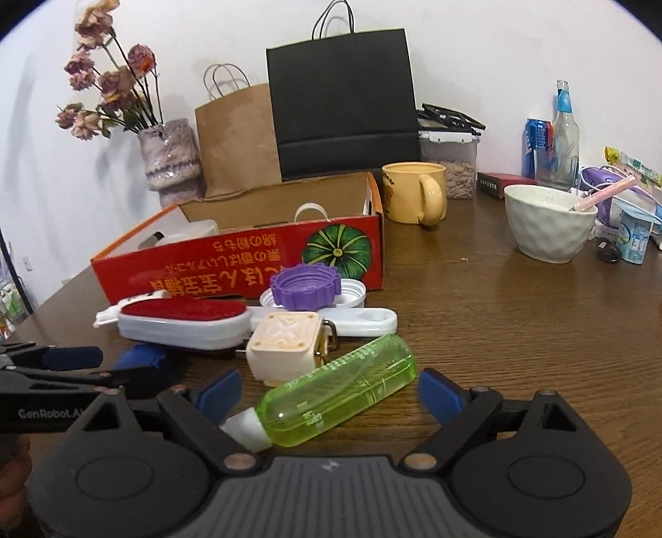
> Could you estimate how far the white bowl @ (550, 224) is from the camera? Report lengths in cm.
Somewhere near 24.6 cm.
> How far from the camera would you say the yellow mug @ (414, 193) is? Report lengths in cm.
Depth: 38.9 cm.
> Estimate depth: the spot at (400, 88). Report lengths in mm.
I'd say 417 mm.
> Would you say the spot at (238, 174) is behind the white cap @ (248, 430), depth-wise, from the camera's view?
Yes.
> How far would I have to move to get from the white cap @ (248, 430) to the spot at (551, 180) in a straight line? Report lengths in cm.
About 58.5 cm.
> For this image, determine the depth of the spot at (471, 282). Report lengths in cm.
27.0 cm or so.
